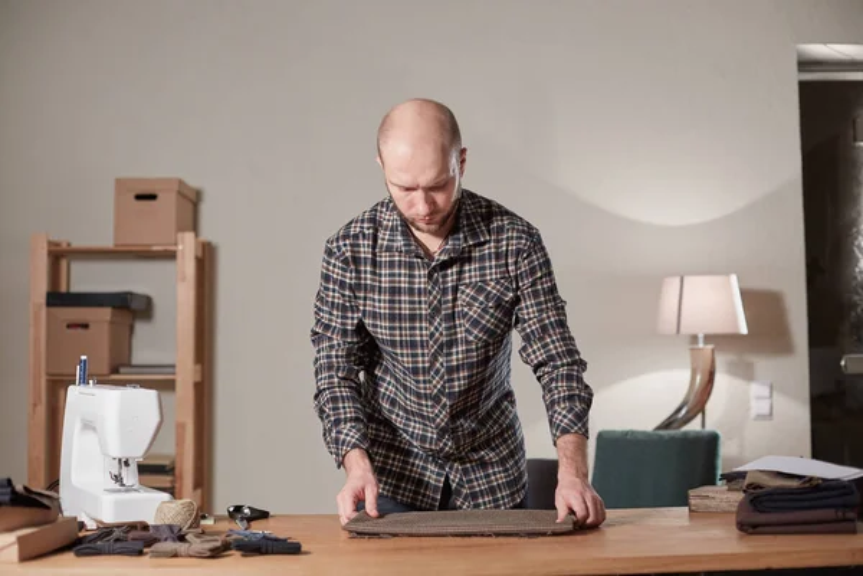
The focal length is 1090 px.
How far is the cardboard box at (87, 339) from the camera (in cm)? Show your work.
Opposite edges: (46, 341), (131, 341)
True size ~ 32.6 cm
Size in pixels = 131 - 46 = 85 px
Depth = focal length * true size / size in pixels = 1090 * 32.6 / 85 = 418.0 cm
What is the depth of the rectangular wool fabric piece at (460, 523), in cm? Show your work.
Opposite edges: (347, 523), (576, 523)
True size ~ 38.8 cm
Size in pixels = 576 - 347 = 229 px
Depth = focal length * true size / size in pixels = 1090 * 38.8 / 229 = 184.7 cm
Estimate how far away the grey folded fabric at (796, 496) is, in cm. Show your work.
Opposite edges: (746, 497), (859, 492)
True size ~ 19.5 cm
Size in pixels = sqrt((859 - 746)**2 + (497 - 492)**2) = 113 px
Depth = focal length * true size / size in pixels = 1090 * 19.5 / 113 = 188.1 cm
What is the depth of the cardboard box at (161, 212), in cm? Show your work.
Opposite edges: (114, 212), (196, 212)
True size ~ 31.6 cm
Size in pixels = 196 - 114 = 82 px
Depth = focal length * true size / size in pixels = 1090 * 31.6 / 82 = 420.0 cm
